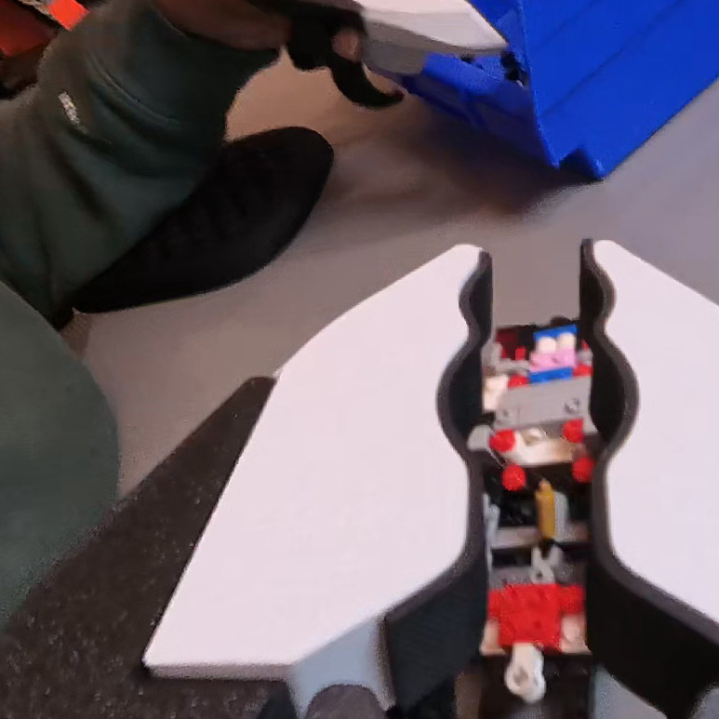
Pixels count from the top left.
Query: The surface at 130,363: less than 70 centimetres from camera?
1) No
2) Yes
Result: 2
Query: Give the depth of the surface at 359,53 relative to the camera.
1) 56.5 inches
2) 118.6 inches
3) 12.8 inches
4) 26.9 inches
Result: 3
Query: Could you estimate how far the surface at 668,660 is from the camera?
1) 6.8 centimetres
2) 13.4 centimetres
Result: 1
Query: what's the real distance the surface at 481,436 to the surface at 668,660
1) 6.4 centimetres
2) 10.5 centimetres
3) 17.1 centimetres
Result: 3
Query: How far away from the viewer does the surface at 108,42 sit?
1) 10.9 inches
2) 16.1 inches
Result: 2
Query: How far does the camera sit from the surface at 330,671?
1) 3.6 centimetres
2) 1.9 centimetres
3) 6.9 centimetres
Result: 3
